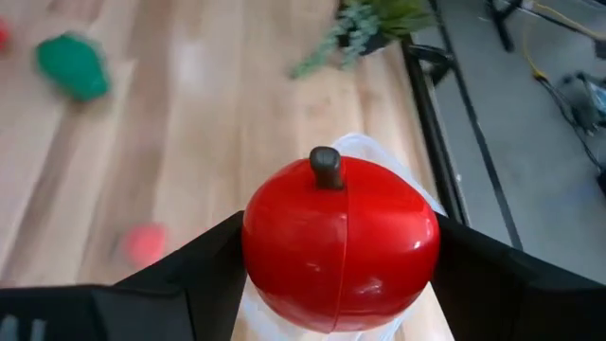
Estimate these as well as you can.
What's the camera depth reading for the point at (x=582, y=112) in inches? No need to be exact. Answer: 96 in
Find the depth of the stem seen at (x=325, y=167). (Unit: inches) No need to be exact. Answer: 3 in
Okay, how far behind the red toy apple seen at (x=341, y=248) does the point at (x=563, y=206) sit in inches? No need to be exact. Answer: 72 in
depth from camera for the point at (x=531, y=83)
(Unit: inches) No need to be exact. Answer: 97 in
The point at (x=294, y=48) further away than the point at (x=326, y=230)? Answer: yes
What's the z-distance of the point at (x=304, y=170) from the camera in inches? No need to be exact. Answer: 4 in
What distance is there between the stem seen at (x=325, y=167) and the point at (x=398, y=231) in inches? No need to be exact. Answer: 1 in
